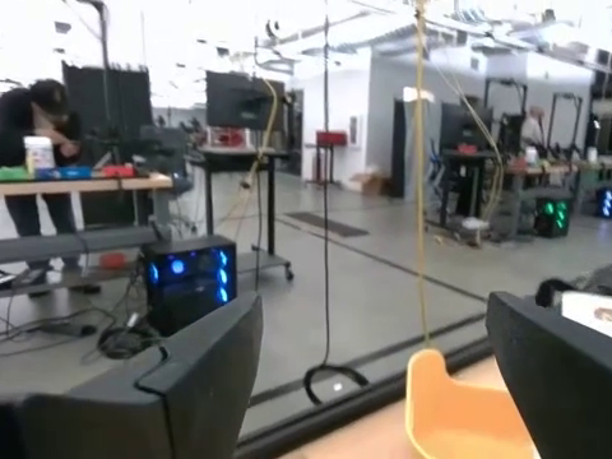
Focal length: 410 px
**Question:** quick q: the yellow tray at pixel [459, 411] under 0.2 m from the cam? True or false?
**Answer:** False

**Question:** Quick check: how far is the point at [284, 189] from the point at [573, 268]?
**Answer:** Approximately 3.33 m

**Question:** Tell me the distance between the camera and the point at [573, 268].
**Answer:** Approximately 2.88 m

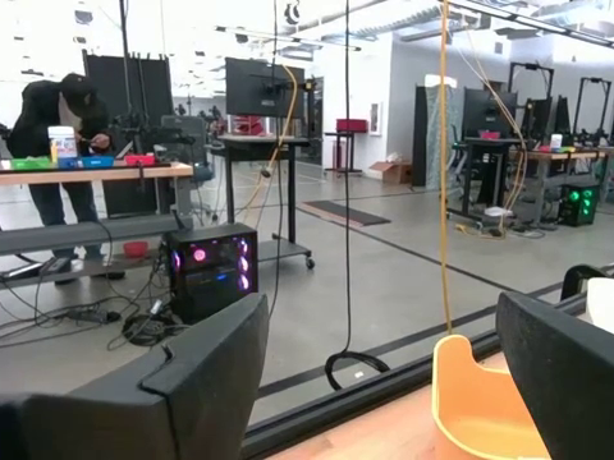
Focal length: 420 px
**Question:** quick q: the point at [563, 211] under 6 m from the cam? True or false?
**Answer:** True

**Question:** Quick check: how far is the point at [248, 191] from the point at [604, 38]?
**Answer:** Approximately 3.73 m

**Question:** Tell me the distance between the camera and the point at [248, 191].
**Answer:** Approximately 3.32 m

